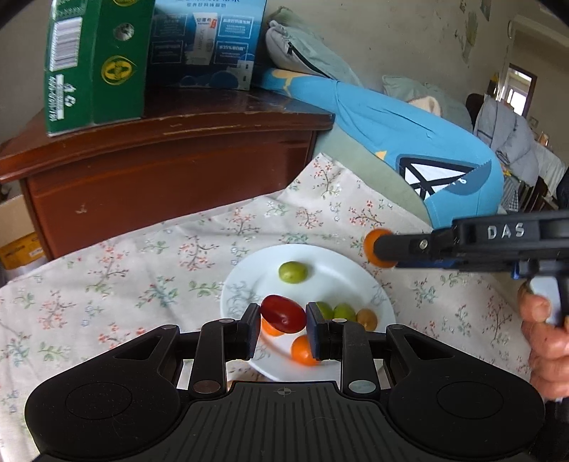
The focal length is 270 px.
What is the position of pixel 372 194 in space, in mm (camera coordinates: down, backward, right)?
(-78, -386, 132)

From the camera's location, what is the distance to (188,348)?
9.0 cm

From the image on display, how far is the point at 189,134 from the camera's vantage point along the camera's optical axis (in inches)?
11.06

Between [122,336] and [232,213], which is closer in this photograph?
[122,336]

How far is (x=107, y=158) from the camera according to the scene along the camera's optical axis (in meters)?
0.241

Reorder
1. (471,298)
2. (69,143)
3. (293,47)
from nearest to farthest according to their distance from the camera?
(69,143)
(471,298)
(293,47)

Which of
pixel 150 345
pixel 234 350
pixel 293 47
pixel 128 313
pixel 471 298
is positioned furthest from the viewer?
pixel 293 47

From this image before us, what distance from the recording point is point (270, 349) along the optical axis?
0.250m

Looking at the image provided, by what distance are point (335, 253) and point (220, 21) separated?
49.3cm

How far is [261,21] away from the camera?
0.390 m

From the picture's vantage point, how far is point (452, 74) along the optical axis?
1.184 m

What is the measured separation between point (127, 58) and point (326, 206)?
38.3 cm

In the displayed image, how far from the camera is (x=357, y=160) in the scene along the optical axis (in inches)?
16.18

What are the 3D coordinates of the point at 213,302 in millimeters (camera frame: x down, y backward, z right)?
(65, -289, -81)

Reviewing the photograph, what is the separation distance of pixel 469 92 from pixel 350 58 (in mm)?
1397

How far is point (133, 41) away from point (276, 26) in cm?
30.5

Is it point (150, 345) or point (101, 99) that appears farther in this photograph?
point (101, 99)

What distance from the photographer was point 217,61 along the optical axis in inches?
16.93

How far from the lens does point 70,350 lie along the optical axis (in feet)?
0.632

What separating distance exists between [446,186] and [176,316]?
1.226ft

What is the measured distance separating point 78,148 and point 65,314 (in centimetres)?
18.5

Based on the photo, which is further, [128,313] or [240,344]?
[128,313]

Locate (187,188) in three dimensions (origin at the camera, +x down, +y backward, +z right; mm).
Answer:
(-80, -348, -137)
